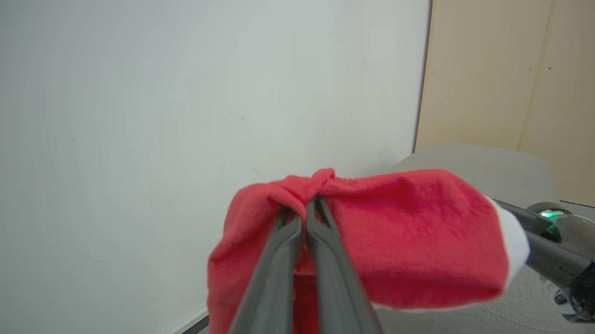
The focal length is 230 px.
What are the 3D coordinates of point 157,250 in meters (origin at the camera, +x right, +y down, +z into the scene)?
(-0.334, 0.174, 0.528)

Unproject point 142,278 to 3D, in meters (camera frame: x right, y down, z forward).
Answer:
(-0.364, 0.236, 0.517)

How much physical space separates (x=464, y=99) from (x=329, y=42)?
0.95m

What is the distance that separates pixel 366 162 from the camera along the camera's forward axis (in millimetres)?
1119

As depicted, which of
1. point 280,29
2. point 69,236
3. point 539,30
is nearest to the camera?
point 69,236

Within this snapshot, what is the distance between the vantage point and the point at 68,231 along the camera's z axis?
40.3 centimetres

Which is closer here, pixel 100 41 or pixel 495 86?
pixel 100 41

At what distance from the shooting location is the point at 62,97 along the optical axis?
36.1 cm

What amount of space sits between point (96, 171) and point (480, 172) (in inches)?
41.51

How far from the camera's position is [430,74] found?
131.0 centimetres

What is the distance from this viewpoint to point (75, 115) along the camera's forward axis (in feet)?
1.24

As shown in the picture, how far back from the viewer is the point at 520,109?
3.586 ft

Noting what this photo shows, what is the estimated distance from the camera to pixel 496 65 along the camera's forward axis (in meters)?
1.10

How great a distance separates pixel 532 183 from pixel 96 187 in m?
1.11

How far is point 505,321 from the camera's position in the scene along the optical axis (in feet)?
1.11

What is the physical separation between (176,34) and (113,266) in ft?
1.68

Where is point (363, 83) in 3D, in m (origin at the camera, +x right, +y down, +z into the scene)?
(0.277, -0.401, 0.948)

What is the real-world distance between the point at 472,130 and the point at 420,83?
16.06 inches

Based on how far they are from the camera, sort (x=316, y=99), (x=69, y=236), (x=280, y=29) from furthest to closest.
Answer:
(x=316, y=99)
(x=280, y=29)
(x=69, y=236)

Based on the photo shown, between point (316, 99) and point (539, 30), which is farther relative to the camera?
point (539, 30)

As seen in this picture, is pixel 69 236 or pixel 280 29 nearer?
pixel 69 236

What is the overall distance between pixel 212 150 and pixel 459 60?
138.7 cm

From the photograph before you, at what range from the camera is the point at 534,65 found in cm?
100.3
